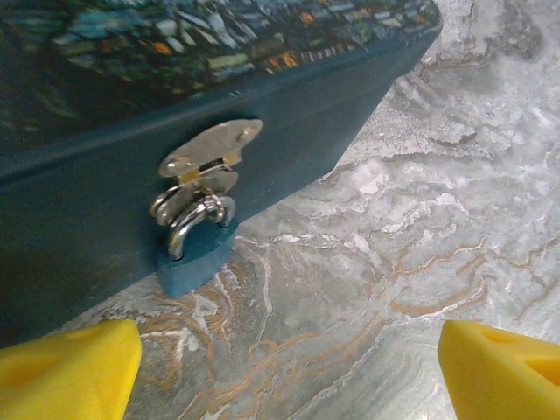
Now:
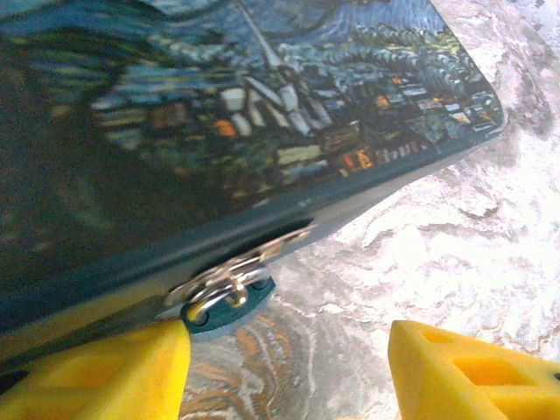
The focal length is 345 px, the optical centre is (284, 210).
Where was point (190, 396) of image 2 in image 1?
[144, 319]
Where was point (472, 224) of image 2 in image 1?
[446, 151]
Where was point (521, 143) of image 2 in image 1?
[504, 69]
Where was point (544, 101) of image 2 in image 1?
[533, 26]
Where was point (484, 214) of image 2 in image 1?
[460, 141]
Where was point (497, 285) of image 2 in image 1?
[477, 206]
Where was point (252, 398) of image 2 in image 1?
[206, 319]
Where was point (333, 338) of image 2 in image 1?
[290, 264]
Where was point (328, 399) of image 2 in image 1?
[286, 318]
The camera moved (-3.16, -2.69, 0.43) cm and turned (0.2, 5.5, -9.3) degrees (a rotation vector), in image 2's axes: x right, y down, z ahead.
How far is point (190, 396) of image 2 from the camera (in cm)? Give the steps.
Same point in image 1: (144, 319)
Lens distortion: small
Corrected for the turn = (144, 319) rotated by (-0.2, -5.5, 9.3) degrees = (87, 298)
Parallax in x = 87 - 190 = -103 px
Pixels from centre = 87 - 284 = -197 px
Depth = (focal length * move right - pixels from centre * move ahead) / parallax = (345 * (-3.16) - (-197) * 0.43) / (-103) = (-1090.2 - (-84.71)) / (-103) = -1005.49 / (-103) = 9.8 cm
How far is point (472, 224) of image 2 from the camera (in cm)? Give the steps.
Same point in image 1: (446, 151)
Lens distortion: small
Corrected for the turn = (446, 151) rotated by (-0.2, -5.5, 9.3) degrees = (414, 178)
Parallax in x = 414 - 472 = -58 px
Pixels from centre = 414 - 284 = 130 px
Depth = (focal length * move right - pixels from centre * move ahead) / parallax = (345 * (-3.16) - 130 * 0.43) / (-58) = (-1090.2 - 55.9) / (-58) = -1146.1 / (-58) = 19.8 cm
